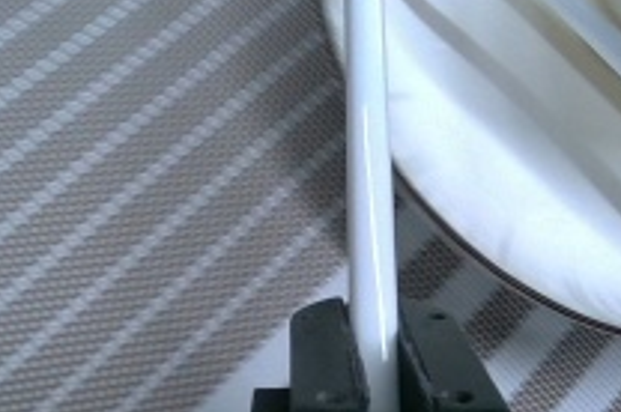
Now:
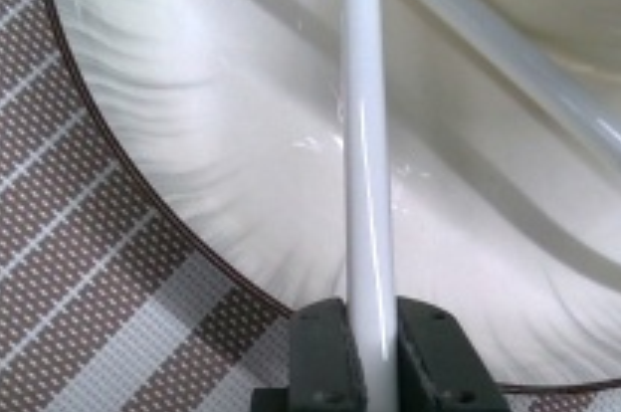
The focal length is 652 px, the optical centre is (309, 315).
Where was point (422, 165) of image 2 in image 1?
[563, 175]
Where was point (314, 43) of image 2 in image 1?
[483, 71]
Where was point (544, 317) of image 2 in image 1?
out of view
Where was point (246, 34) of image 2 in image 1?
[432, 60]
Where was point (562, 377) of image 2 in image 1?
out of view
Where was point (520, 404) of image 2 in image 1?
out of view
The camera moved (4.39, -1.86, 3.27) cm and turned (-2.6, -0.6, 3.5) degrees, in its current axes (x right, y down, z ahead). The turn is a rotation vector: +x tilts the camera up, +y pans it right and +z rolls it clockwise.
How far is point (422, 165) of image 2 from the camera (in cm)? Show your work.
Match in image 1: (563, 175)
Lens distortion: small
With the camera's turn undone = (563, 175) rotated by (2.6, 0.6, -3.5) degrees = (564, 127)
Shift in x = 564 - 422 = 142 px
Pixels from centre = 564 - 309 = 255 px
Depth = (focal length * move right - pixels from centre * move ahead) / shift = (652 * 4.39 - 255 * 3.27) / 142 = (2862.28 - 833.85) / 142 = 2028.43 / 142 = 14.3 cm
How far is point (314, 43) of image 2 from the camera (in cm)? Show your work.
Match in image 1: (483, 71)
Lens distortion: small
With the camera's turn undone = (483, 71) rotated by (2.6, 0.6, -3.5) degrees = (477, 25)
Shift in x = 477 - 314 = 163 px
Pixels from centre = 477 - 309 = 168 px
Depth = (focal length * move right - pixels from centre * move ahead) / shift = (652 * 4.39 - 168 * 3.27) / 163 = (2862.28 - 549.36) / 163 = 2312.92 / 163 = 14.2 cm
